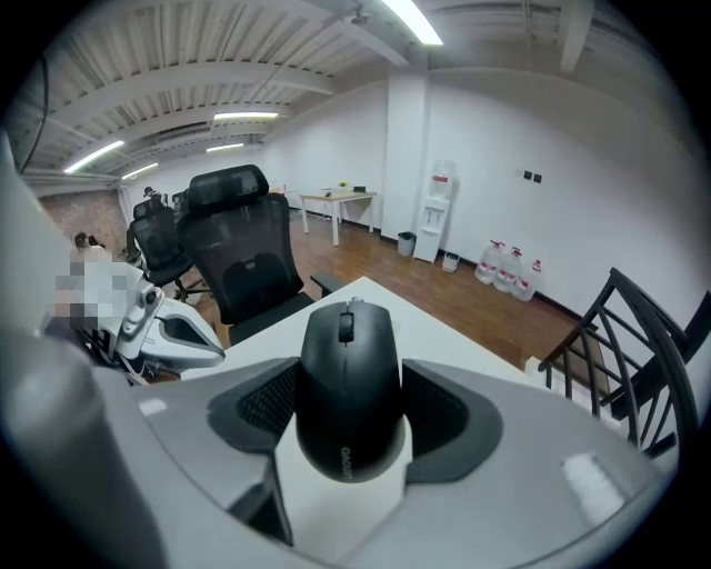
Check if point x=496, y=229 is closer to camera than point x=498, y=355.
no
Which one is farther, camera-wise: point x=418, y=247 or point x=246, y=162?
point x=246, y=162
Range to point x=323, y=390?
0.09 m
